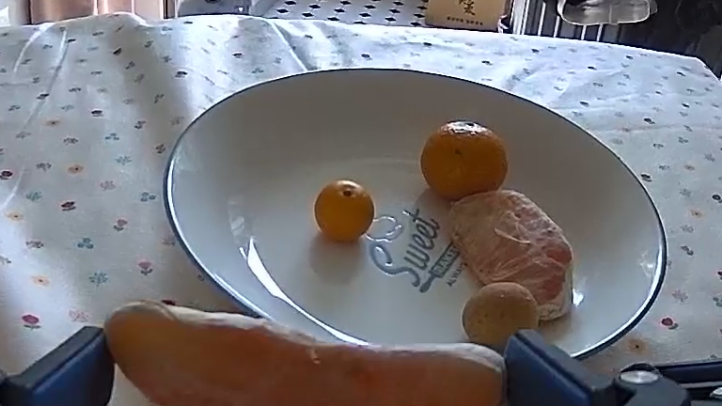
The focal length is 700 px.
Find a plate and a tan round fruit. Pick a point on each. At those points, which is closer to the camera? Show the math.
Plate: at (250, 167), depth ≈ 31.4 cm
Tan round fruit: at (495, 311), depth ≈ 24.1 cm
Compare the depths: 24.1 < 31.4
Closer to the camera: tan round fruit
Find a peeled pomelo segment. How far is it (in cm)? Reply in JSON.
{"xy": [265, 383], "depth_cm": 12.6}
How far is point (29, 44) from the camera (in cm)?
46.2
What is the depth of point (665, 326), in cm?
27.3
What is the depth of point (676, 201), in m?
0.35
